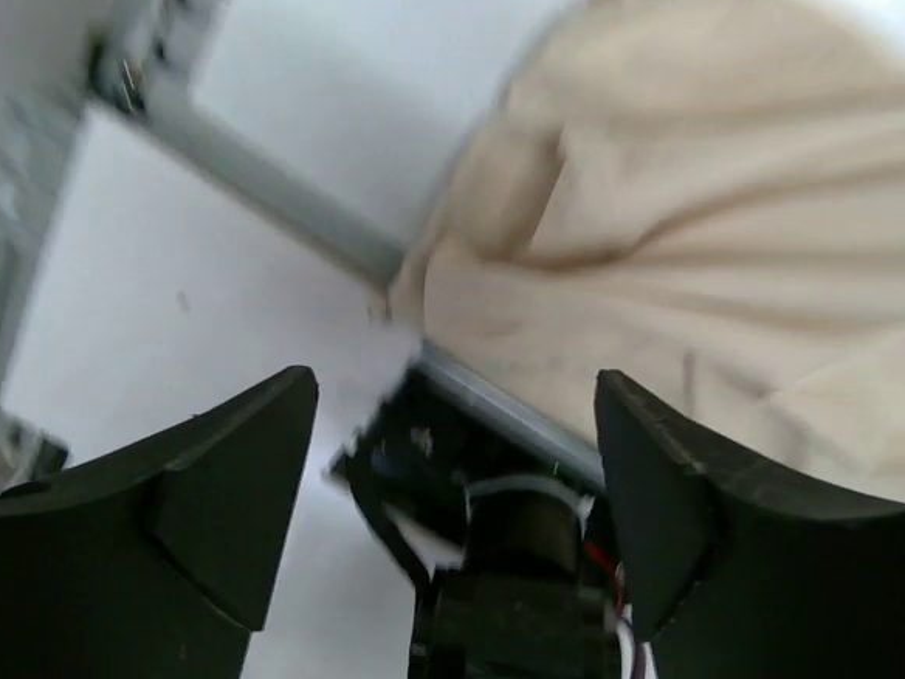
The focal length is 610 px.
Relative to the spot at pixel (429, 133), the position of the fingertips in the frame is lower.
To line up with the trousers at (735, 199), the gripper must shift right.
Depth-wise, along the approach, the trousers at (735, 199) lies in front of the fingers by 11.9 centimeters.
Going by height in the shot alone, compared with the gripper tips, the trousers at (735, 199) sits higher.
